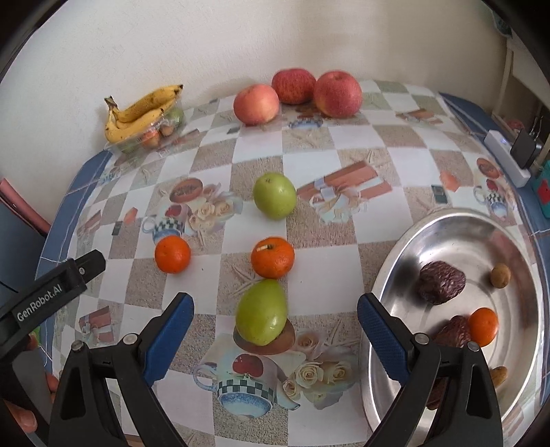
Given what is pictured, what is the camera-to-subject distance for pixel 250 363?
0.506 feet

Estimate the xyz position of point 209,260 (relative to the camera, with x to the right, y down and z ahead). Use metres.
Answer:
(-0.065, 0.025, 0.208)

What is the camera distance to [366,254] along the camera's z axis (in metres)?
0.180

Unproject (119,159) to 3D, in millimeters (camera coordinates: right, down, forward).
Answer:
(-377, -189, 387)

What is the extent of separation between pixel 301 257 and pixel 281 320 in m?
0.067

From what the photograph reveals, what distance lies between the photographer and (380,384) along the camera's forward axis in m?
0.115

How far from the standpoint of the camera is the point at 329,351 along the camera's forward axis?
14.9 centimetres

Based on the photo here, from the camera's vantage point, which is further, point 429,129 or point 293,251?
point 429,129

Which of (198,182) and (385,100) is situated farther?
(385,100)

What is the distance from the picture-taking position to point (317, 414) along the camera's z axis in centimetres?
12.3

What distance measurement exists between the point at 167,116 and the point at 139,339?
40.3 cm

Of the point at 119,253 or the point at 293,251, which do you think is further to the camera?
the point at 119,253

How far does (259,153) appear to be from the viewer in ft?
0.854

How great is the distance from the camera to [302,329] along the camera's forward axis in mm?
162

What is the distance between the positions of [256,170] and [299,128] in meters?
0.099

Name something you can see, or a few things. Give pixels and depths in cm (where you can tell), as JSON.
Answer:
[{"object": "green pear-shaped fruit", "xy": [262, 312], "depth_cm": 14.3}, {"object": "plug", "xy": [525, 150]}, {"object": "round green fruit", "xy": [274, 195], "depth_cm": 17.7}, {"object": "steel plate", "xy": [447, 227], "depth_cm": 14.9}]

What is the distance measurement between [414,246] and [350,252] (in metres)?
0.059

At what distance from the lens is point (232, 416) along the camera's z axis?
131 millimetres
